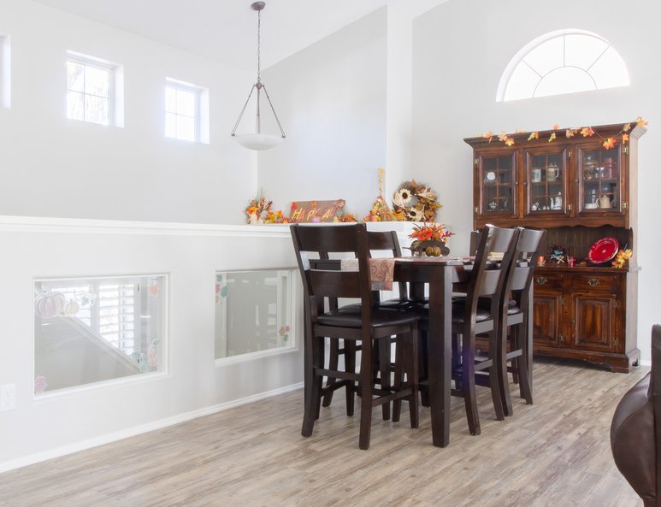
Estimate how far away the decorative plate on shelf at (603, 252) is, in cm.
503.9
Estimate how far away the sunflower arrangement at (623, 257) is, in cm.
477.3
